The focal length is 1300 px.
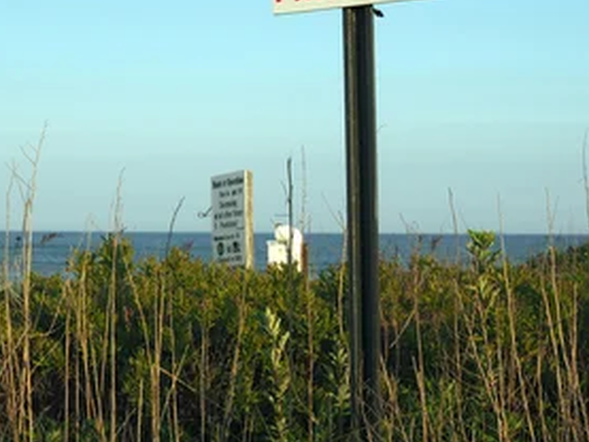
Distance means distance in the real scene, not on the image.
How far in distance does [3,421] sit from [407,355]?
1707mm

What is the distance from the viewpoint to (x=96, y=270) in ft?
21.3

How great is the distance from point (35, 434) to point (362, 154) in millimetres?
1695

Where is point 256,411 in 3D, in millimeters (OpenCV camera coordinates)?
(-147, 722, 4999)

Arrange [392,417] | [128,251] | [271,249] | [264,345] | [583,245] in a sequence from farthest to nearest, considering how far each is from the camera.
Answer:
[583,245]
[271,249]
[128,251]
[264,345]
[392,417]

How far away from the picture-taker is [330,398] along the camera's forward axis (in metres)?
4.58

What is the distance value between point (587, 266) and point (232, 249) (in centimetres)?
278

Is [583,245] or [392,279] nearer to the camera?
[392,279]

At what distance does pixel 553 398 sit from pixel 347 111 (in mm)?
1802

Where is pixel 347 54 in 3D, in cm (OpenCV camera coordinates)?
(17, -52, 409)

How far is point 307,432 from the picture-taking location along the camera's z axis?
4863 mm

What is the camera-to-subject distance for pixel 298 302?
5682mm

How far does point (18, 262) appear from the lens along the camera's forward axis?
4906mm

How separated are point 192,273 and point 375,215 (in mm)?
2908

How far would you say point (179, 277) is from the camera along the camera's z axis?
673 cm

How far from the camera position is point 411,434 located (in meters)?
4.11

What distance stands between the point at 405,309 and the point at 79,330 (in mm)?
1822

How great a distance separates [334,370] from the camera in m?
4.81

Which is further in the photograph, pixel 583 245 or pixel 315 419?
pixel 583 245

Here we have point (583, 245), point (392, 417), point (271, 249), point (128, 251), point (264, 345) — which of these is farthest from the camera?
point (583, 245)

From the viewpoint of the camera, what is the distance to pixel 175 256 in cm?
732

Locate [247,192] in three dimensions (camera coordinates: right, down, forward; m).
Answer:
(-0.34, -0.21, 9.43)
